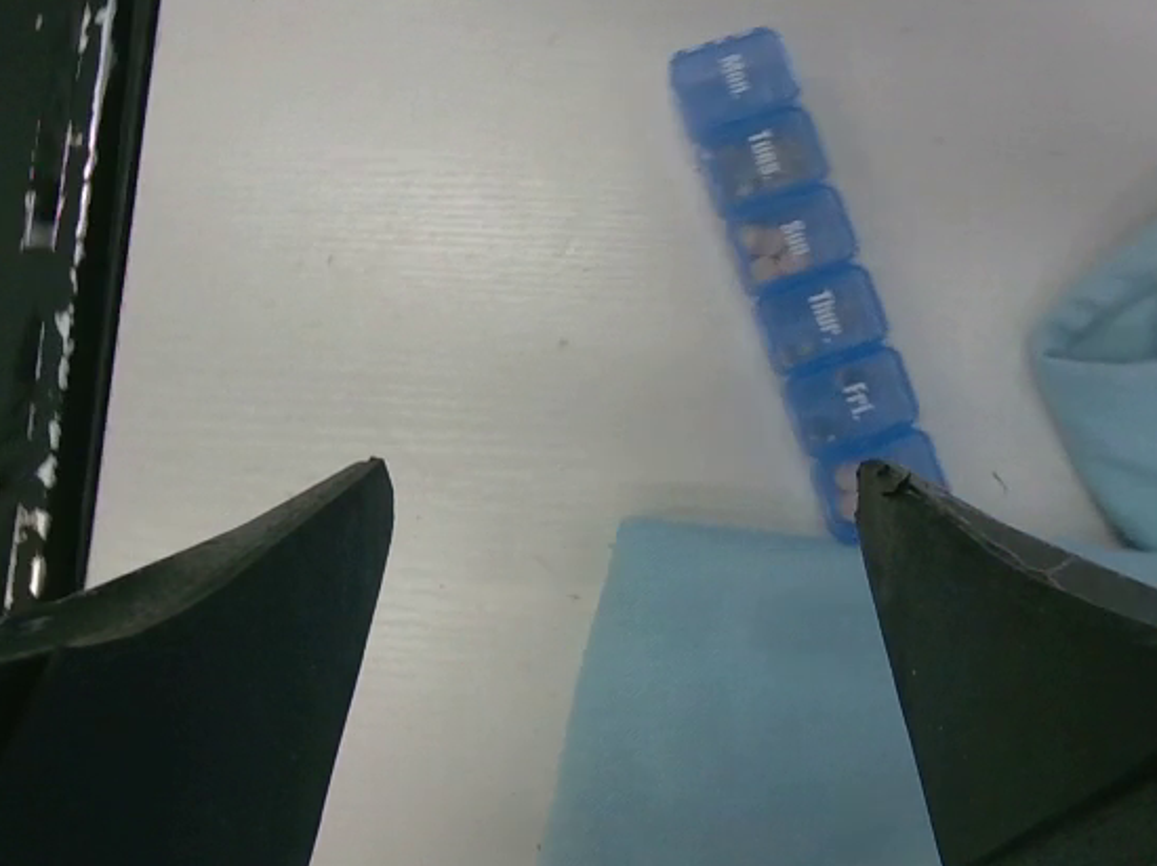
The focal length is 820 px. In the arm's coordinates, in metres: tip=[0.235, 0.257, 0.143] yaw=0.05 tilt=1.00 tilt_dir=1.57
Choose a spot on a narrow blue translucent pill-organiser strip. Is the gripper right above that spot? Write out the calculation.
Narrow blue translucent pill-organiser strip: at (850, 400)
Where the gripper would land: (599, 475)
Gap right in the image ~ 0.080 m
Gap up in the image ~ 0.023 m
Image right, in the arm's axes = (cos(yaw), sin(yaw)) = (cos(0.05), sin(0.05)) = (0.999, 0.050)
Image up, in the arm's axes = (-sin(yaw), cos(yaw)) = (-0.050, 0.999)
Move = gap right * image right + gap up * image up = 0.080 * (0.999, 0.050) + 0.023 * (-0.050, 0.999) = (0.079, 0.027) m
Goal = tip + move = (0.235, 0.257) + (0.079, 0.027) = (0.314, 0.284) m
Distance to move = sqrt(0.079**2 + 0.027**2) = 0.083 m
Lined up (within 0.02 m)? 0.083 >= 0.02, so no
